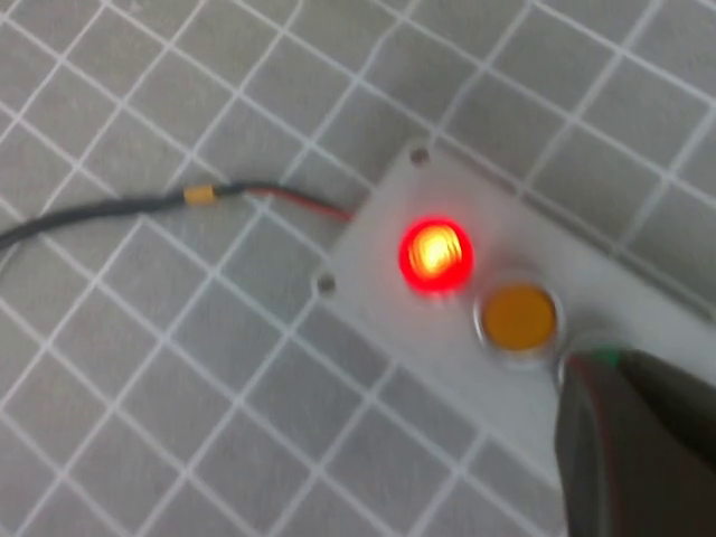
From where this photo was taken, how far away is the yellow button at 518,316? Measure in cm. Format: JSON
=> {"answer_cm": 22.9}
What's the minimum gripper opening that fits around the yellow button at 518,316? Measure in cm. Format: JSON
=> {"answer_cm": 2.4}
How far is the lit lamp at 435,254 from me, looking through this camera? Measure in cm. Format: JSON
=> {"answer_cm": 23.3}
